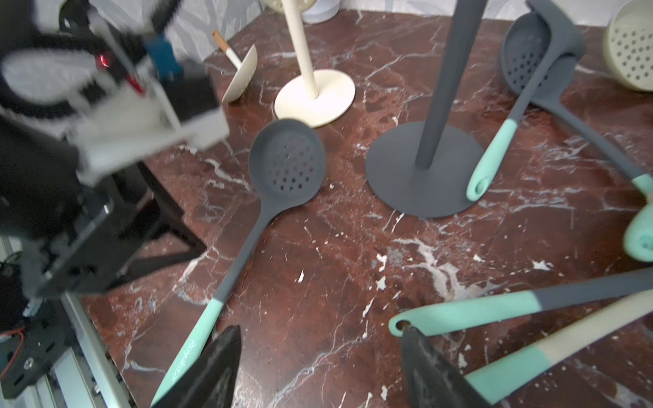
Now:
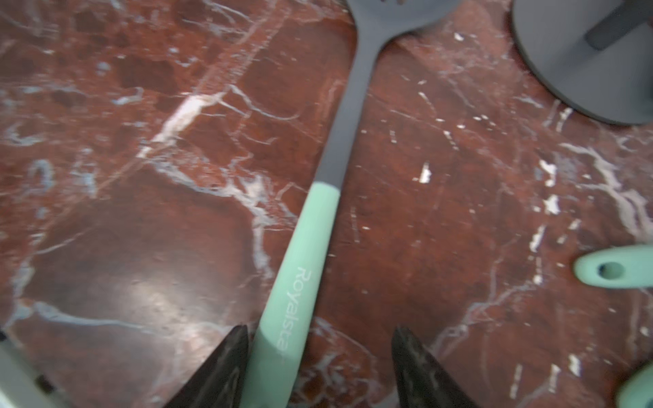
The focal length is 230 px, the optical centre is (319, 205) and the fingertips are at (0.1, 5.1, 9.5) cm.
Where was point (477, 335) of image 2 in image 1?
[320, 373]
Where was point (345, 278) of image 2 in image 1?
[252, 342]
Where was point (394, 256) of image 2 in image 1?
[278, 327]
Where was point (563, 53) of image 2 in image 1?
[398, 177]
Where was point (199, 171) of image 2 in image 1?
[194, 293]
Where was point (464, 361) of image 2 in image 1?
[310, 389]
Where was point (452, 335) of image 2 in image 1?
[305, 373]
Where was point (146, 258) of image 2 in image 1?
[169, 338]
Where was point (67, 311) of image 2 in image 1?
[140, 364]
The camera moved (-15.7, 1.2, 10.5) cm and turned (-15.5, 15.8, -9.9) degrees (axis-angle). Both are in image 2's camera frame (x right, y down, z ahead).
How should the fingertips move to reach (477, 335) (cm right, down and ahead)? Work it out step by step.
Match in image 1: (320, 373)
Lens distortion: small
Corrected for the turn = (320, 373) rotated by (15.5, -15.8, 9.9) degrees = (238, 290)
Disparity in x = 238 − 477 = -239 px
Pixels from centre = 238 − 319 = -81 px
Depth = (focal length × move right − pixels from centre × move ahead) ÷ disparity = (230 × (-15.7) − (-81) × 10.5) ÷ (-239) = (-3611 − (-850.5)) ÷ (-239) = -2760.5 ÷ (-239) = 11.6 cm
Right of the camera ≈ 8.1 cm
Down from the camera ≈ 6.2 cm
Offset = (right, down, depth) − fingertips = (8.1, 6.2, 11.6) − (0.1, 5.1, 9.5) = (8.0, 1.1, 2.1) cm
Between the fingers? no
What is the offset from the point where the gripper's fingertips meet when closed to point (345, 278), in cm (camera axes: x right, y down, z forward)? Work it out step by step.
Match in image 1: (252, 342)
Lens distortion: small
Corrected for the turn = (252, 342) rotated by (15.5, -15.8, 9.9) degrees = (169, 261)
Disparity in x = 169 − 345 = -176 px
Pixels from centre = 169 − 319 = -150 px
Depth = (focal length × move right − pixels from centre × move ahead) ÷ disparity = (230 × (-15.7) − (-150) × 10.5) ÷ (-176) = (-3611 − (-1575)) ÷ (-176) = -2036 ÷ (-176) = 11.6 cm
Right of the camera ≈ 1.3 cm
Down from the camera ≈ 3.4 cm
Offset = (right, down, depth) − fingertips = (1.3, 3.4, 11.6) − (0.1, 5.1, 9.5) = (1.2, -1.7, 2.1) cm
Between the fingers? no
